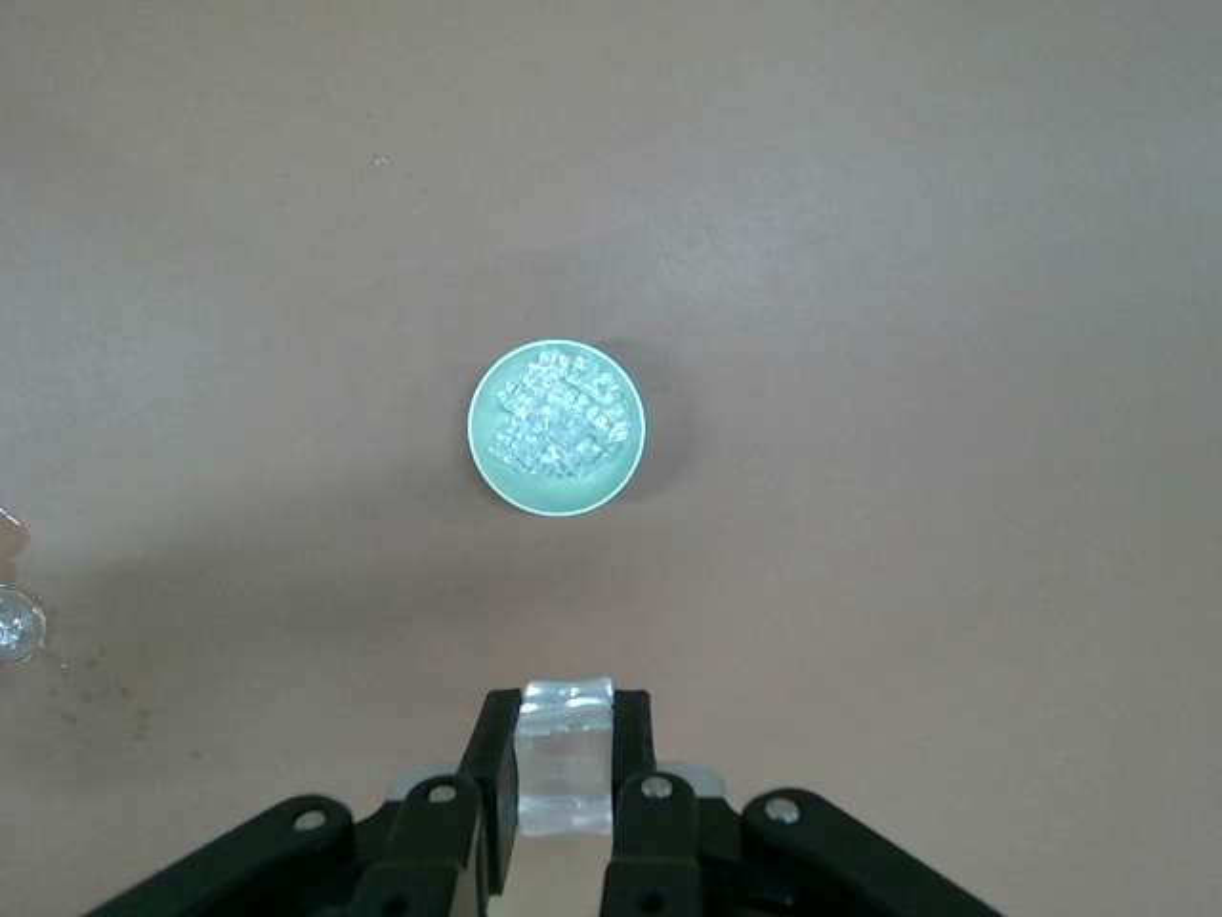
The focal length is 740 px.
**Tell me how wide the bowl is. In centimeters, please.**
13.8 cm

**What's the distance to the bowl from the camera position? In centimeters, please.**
57.7 cm

